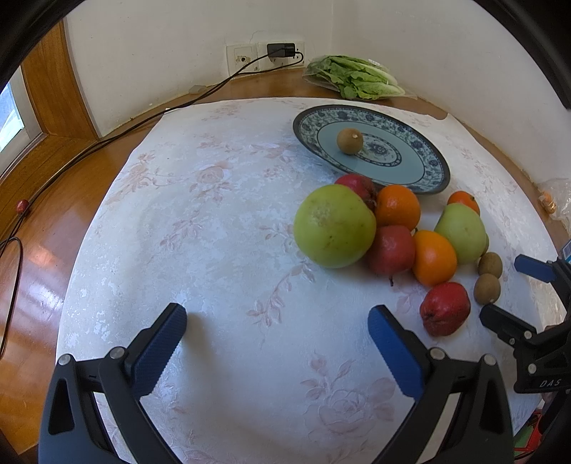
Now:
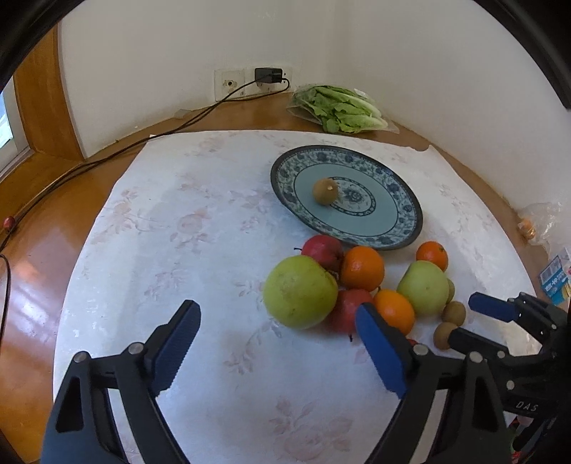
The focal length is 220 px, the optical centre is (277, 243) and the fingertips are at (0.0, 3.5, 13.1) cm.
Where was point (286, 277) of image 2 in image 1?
[320, 203]
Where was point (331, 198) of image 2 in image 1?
[356, 147]
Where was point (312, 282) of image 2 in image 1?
[349, 206]
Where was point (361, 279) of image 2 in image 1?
[398, 216]
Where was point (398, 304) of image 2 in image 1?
[439, 244]
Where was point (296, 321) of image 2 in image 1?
[332, 256]
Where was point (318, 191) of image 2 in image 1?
[343, 139]
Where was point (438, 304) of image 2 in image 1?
[477, 249]
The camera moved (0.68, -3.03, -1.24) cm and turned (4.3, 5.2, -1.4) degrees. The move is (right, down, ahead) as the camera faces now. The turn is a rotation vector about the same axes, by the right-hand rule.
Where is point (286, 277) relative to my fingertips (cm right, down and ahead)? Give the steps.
Same point in image 1: (320, 203)
Lens distortion: small
With the camera's turn undone = (320, 203) rotated by (-4.3, -5.2, 1.4) degrees = (300, 221)
Shift in y = 221 - 277 = -56 px
Pixels from centre = 221 - 243 = -22 px
Depth = (focal length · move down - pixels from centre · move ahead) / shift = (220 · (-3.03) - (-22) · (-1.24)) / (-56) = (-666.6 - 27.28) / (-56) = -693.88 / (-56) = 12.4 cm
Right of the camera = (x - centre x) · depth / focal length = (286 - 277) · 12.4 / 220 = 0.5 cm
Down from the camera = (y - centre y) · depth / focal length = (277 - 243) · 12.4 / 220 = 1.9 cm
From the fingertips = (right, down, depth) - fingertips = (0.5, 1.9, 12.4) - (0.0, 3.5, 13.1) = (0.5, -1.6, -0.7) cm
Is that point where the fingertips would close? maybe
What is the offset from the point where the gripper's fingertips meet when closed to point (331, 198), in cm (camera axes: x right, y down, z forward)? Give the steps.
Same point in image 1: (356, 147)
Lens distortion: too large to triangulate
Estimated depth ≈ 20.5 cm
Right of the camera ≈ 5.2 cm
Down from the camera ≈ -4.4 cm
From the fingertips = (right, down, depth) - fingertips = (5.2, -4.4, 20.5) - (0.0, 3.5, 13.1) = (5.2, -7.9, 7.4) cm
Is that point where the fingertips would close? no
